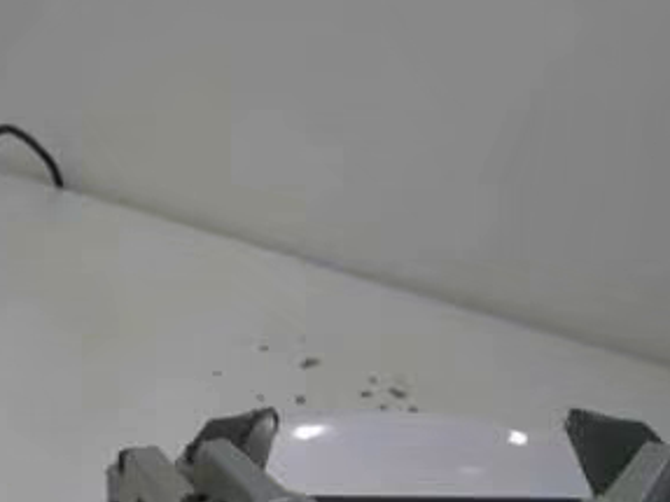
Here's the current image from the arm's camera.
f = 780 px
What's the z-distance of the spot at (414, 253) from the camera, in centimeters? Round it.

It's 59 cm away.

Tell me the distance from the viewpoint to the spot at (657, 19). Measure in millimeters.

About 495 mm from the camera.

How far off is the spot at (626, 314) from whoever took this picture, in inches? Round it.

The depth is 22 in.

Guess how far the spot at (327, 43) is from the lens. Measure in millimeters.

Maybe 572 mm.

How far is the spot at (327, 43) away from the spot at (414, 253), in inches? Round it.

That's roughly 7 in.

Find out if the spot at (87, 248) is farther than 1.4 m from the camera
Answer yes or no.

no

